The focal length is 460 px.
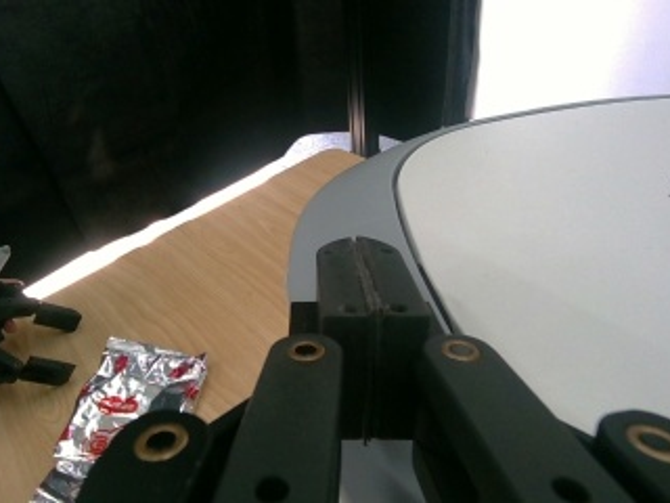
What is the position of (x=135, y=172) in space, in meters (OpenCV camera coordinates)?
(-0.594, -0.233, 1.319)

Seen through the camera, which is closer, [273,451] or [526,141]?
[273,451]

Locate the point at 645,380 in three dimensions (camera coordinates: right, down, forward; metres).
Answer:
(0.060, 0.025, 0.090)

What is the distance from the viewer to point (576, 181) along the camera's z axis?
15.2 cm

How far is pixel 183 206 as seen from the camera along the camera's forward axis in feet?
4.893

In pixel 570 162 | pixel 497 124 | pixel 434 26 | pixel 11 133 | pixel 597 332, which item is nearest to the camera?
pixel 597 332

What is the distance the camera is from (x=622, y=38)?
1.447 meters

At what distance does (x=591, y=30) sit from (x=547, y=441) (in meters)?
1.787

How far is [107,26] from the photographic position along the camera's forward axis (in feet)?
3.572

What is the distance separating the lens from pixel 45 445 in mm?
368

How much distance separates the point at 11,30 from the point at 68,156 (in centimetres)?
31.2

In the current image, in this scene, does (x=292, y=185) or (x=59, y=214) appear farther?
(x=59, y=214)

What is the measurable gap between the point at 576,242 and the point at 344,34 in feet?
5.152

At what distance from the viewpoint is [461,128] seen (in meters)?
0.193

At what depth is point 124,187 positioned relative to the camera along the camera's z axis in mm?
1315

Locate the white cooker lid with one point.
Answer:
(587, 275)

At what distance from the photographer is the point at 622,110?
188mm

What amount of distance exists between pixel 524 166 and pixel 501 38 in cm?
177.7
